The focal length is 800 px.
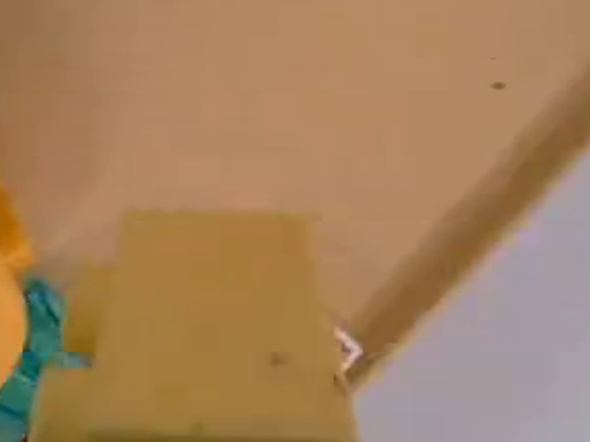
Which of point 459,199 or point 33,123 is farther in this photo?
point 459,199

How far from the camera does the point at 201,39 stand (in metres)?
0.169

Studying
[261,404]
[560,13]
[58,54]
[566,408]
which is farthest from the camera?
[566,408]

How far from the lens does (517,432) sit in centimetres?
26.8

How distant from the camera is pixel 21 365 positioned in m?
0.160

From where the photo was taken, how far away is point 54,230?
17.0cm

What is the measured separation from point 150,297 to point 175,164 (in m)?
0.106

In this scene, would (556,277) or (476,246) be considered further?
(556,277)

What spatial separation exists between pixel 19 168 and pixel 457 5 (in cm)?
11.0

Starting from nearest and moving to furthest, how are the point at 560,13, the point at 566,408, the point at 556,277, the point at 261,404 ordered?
the point at 261,404, the point at 560,13, the point at 556,277, the point at 566,408

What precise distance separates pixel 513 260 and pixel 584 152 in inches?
1.44

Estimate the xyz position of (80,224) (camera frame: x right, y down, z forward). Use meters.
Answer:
(-0.047, 0.001, 0.173)

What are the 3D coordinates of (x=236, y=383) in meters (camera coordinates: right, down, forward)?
(-0.005, 0.013, 0.063)

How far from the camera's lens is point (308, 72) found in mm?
184

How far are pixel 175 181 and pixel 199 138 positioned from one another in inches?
0.44

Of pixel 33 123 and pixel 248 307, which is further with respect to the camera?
pixel 33 123

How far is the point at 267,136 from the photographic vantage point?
185 millimetres

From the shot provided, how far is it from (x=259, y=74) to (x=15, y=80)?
54mm

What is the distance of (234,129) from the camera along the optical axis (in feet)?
0.594

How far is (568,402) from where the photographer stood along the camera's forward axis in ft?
0.899

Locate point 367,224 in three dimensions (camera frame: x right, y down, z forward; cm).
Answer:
(1.7, 0.0, 20.8)

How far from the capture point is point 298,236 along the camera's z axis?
0.276 feet

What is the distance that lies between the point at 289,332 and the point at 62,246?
0.115 meters
